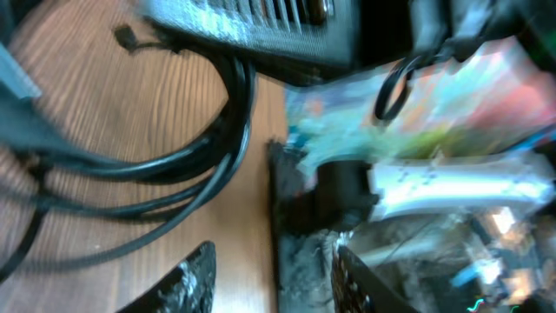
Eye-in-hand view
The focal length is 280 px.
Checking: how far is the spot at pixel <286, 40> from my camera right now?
0.103m
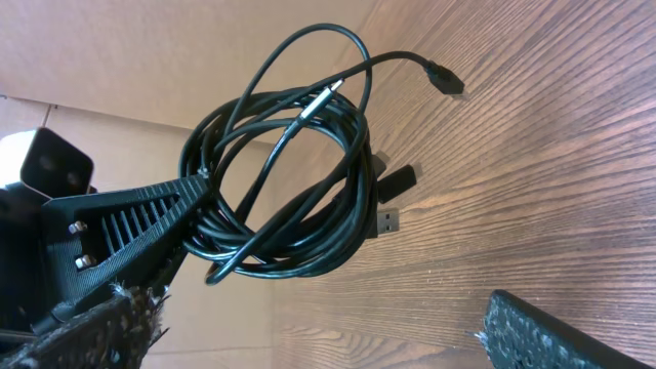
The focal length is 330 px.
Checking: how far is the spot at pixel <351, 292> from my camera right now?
0.546m
